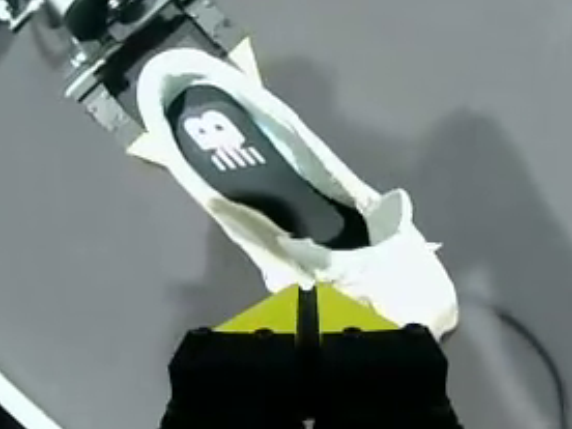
By my estimate, the spot at pixel (334,42) is 35.0 centimetres from the camera.
In camera coordinates, the spot at pixel (564,403) has a depth of 37.6 centimetres.
By my estimate, the spot at pixel (430,164) is 35.7 centimetres from the camera.
In camera coordinates, the spot at pixel (133,268) has a depth of 35.9 centimetres.
The distance from the camera to the spot at pixel (309,123) is 35.4 centimetres.
